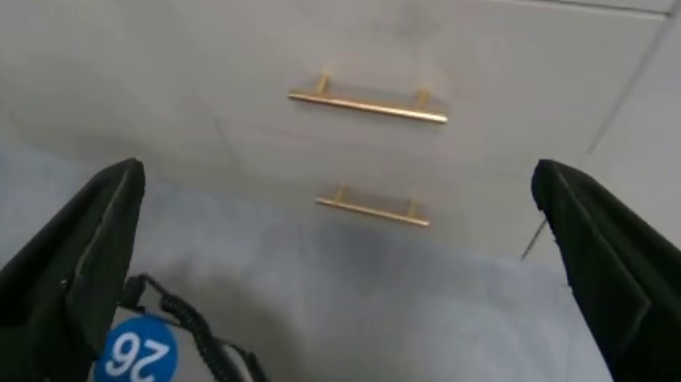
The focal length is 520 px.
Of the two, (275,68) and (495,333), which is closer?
(275,68)

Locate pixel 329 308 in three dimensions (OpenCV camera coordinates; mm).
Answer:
(-18, 179, 794)

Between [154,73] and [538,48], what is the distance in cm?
38.7

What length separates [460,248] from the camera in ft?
2.526

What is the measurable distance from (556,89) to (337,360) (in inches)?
20.43

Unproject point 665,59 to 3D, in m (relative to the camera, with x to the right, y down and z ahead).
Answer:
(0.217, -0.089, 0.360)

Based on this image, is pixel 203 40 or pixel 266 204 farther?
pixel 266 204

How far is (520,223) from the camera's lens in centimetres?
64.0

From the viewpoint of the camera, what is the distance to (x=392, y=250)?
81.3 cm

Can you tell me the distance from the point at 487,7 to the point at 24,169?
2.984ft

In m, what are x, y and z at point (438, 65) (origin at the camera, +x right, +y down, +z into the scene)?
(0.078, -0.101, 0.423)

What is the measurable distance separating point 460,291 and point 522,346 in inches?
4.36

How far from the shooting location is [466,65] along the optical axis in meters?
0.415

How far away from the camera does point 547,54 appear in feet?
1.258

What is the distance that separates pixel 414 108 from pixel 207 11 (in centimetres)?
20.3

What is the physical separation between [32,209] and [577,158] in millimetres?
879

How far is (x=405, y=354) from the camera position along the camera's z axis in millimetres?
766

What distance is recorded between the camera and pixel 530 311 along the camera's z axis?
0.767 metres

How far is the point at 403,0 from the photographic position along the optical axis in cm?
37.2

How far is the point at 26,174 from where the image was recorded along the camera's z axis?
931 millimetres

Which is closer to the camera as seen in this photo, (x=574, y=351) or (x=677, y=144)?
(x=677, y=144)
